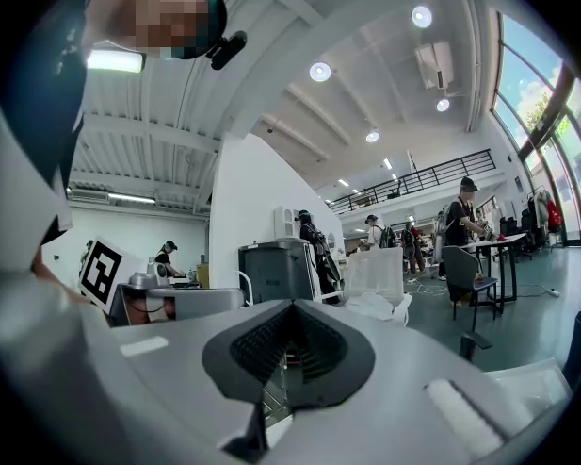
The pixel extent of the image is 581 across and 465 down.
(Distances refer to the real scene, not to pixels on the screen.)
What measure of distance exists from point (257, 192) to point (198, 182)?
144.9 cm

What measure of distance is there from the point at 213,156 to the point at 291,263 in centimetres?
182.2

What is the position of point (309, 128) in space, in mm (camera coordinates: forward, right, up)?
(5006, 750, 4246)

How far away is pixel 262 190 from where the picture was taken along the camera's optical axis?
2571mm

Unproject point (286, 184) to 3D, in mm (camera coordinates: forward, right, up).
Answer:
(3120, -88, 1091)

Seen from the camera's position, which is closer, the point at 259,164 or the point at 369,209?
the point at 259,164

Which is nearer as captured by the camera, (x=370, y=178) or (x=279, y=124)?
(x=279, y=124)

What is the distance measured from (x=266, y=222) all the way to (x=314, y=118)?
190.21 inches

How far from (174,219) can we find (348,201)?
699.2 centimetres

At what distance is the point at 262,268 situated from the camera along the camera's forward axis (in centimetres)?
114.1

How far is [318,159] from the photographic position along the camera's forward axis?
6.711m

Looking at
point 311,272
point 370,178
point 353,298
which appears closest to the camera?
point 353,298

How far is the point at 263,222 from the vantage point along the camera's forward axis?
2.485 meters

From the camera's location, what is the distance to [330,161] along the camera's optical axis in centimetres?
651.0

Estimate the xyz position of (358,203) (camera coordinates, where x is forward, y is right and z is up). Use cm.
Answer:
(607.9, 312.1, 134.1)

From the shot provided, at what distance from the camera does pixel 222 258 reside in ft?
3.819

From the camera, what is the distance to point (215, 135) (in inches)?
63.40

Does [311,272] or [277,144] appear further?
[277,144]

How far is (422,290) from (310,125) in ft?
20.816

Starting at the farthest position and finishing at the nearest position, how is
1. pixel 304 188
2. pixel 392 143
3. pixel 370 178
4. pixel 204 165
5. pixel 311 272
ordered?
pixel 370 178 > pixel 392 143 > pixel 304 188 > pixel 204 165 > pixel 311 272

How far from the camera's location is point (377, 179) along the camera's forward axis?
228.13 inches

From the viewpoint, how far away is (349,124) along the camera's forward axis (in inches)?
184.20

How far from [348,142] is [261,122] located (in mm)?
4016
